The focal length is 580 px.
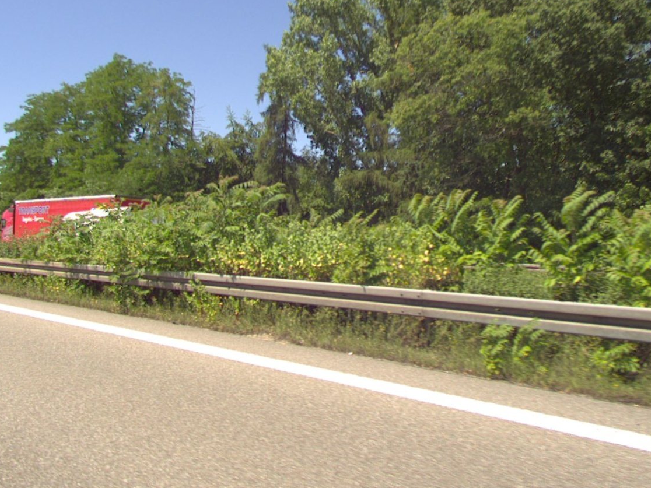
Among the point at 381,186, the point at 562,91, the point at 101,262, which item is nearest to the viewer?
the point at 101,262

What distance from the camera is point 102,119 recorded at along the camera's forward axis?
60804 millimetres

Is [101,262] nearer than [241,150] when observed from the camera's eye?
Yes

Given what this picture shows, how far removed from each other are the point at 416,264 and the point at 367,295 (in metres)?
0.73

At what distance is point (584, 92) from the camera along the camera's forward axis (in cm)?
2766

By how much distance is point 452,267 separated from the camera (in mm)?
7346

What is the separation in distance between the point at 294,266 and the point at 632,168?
932 inches

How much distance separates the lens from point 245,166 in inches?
2380

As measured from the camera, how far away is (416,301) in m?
6.83

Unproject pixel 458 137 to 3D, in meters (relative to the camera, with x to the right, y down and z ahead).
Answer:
(7.65, -5.98, 33.89)

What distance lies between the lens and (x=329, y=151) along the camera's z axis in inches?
2205

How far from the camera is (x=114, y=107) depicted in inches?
2406

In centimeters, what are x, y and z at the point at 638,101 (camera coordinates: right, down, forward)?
(1524, -678, 2909)

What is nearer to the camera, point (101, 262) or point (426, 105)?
point (101, 262)

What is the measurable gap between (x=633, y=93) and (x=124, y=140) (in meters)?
45.8

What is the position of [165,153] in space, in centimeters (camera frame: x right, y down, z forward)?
(-1511, -827, 5376)

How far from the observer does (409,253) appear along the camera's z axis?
7.69 metres

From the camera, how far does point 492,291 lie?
21.9ft

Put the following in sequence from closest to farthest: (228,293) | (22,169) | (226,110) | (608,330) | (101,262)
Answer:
1. (608,330)
2. (228,293)
3. (101,262)
4. (226,110)
5. (22,169)

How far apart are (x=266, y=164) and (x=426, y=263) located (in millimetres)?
50648

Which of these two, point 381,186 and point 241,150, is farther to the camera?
point 241,150

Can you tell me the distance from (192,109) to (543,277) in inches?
2305

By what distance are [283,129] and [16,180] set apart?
3458 centimetres
